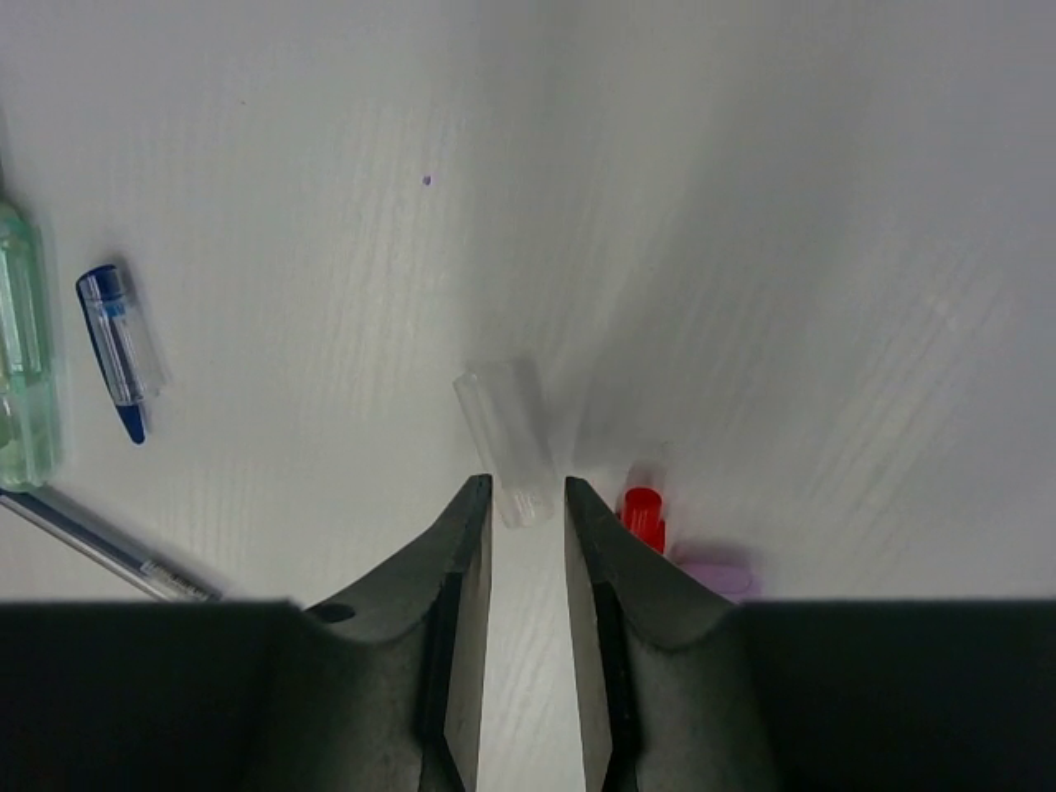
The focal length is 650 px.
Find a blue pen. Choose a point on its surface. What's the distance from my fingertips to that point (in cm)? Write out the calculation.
Where the fingertips would meet: pixel (526, 487), depth ≈ 14.9 cm
Blue pen: pixel (119, 334), depth ≈ 16.1 cm
Forward = object depth − fingertip depth = 16.1 − 14.9 = 1.2 cm
Right of the fingertips ≈ -10.3 cm
Down from the fingertips ≈ -3.7 cm
Total distance = √(forward² + right² + down²) = √(1.2² + (-10.3)² + (-3.7)²) = 11.0 cm
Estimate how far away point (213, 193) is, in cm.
14.3
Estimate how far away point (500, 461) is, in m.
0.162
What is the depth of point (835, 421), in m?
0.141
